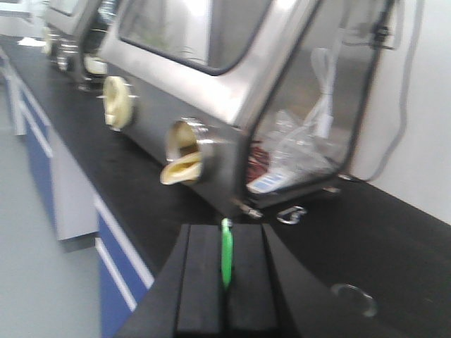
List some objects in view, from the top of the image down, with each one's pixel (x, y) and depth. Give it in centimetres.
beige rubber glove: [118, 103]; 100.1 cm
metal glove box: [251, 105]; 64.2 cm
clear plastic bag: [295, 156]; 90.2 cm
beige rubber glove: [188, 167]; 80.0 cm
blue and white cabinet: [66, 193]; 159.0 cm
blue and white cabinet: [125, 278]; 83.4 cm

